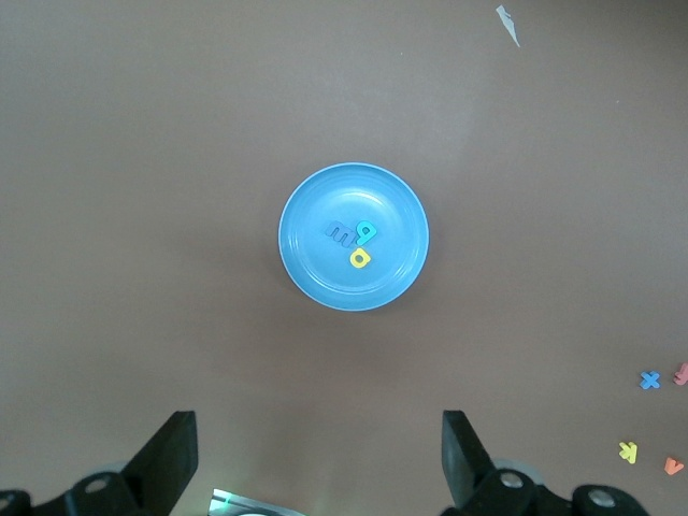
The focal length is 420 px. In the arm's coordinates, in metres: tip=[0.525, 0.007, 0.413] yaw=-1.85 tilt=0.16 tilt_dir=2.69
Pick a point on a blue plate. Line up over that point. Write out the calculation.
Blue plate: at (355, 235)
Spot straight below the gripper: (347, 235)
Error right in the image ~ 0.010 m
Error up in the image ~ 0.000 m
Image right, in the arm's axes = (cos(yaw), sin(yaw)) = (cos(-1.85), sin(-1.85)) = (-0.276, -0.961)
Image up, in the arm's axes = (-sin(yaw), cos(yaw)) = (0.961, -0.276)
Move = error right * image right + error up * image up = 0.010 * (-0.276, -0.961) + 0.000 * (0.961, -0.276) = (-0.003, -0.010) m
New position = tip + move = (0.525, 0.007) + (-0.003, -0.010) = (0.522, -0.003) m
Distance to move = sqrt((-0.003)**2 + (-0.010)**2) = 0.010 m
Lined up already (within 0.02 m)? 0.010 < 0.02, so yes
